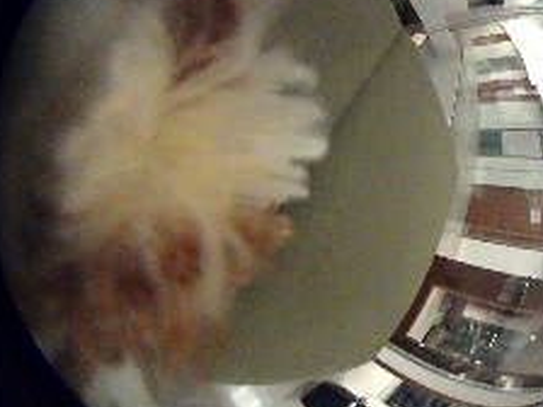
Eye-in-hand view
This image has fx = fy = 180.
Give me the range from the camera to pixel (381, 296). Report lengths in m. Pixel (381, 296) lies at roughly 0.295 m from the camera.
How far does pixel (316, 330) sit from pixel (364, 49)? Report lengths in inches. Measured in 3D, the distance from pixel (364, 49) to pixel (316, 330) is 15.9 in.
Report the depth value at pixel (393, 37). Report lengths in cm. Pixel (393, 37) appears at a camera distance of 18.0 cm.
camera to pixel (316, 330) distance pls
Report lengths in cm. Relative to the camera, pixel (316, 330) sits at a depth of 23.2 cm.
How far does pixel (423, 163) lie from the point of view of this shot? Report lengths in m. Along the camera's viewing axis, pixel (423, 163) is 0.270 m out.
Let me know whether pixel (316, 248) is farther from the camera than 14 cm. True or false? True
